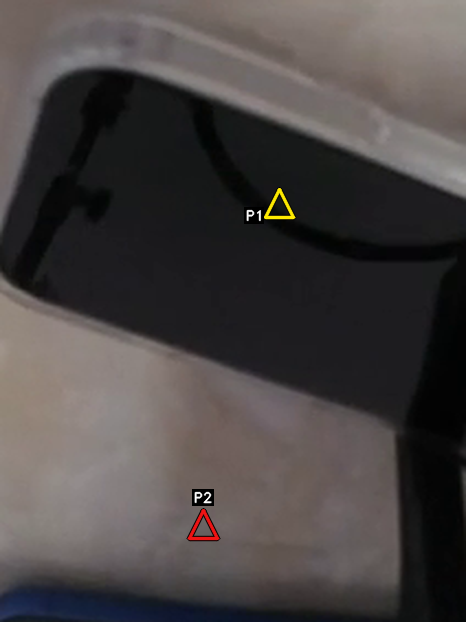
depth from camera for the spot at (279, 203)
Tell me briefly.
17.0 cm or so.
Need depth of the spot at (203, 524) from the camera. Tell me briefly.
About 26.0 cm from the camera.
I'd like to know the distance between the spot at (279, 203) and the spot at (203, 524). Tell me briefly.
~11.3 cm
